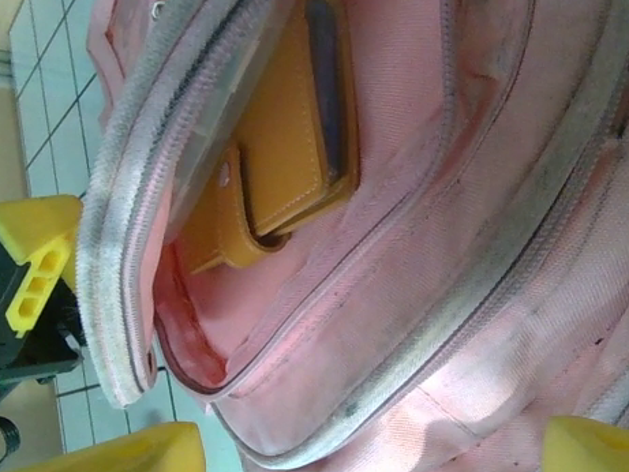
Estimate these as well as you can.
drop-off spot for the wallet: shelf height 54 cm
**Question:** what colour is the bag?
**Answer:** the bag is pink with greyish trim around the zips.

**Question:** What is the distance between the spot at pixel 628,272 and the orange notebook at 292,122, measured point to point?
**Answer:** about 10.3 centimeters

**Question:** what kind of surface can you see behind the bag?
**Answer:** pale tiles with dark lines

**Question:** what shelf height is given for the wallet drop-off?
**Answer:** the shelf height given is 54 cm.

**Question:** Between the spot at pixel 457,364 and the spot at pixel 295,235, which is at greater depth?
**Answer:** the spot at pixel 295,235

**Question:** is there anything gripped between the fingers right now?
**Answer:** nothing that i can see

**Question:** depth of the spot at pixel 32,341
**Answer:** about 28.1 centimeters

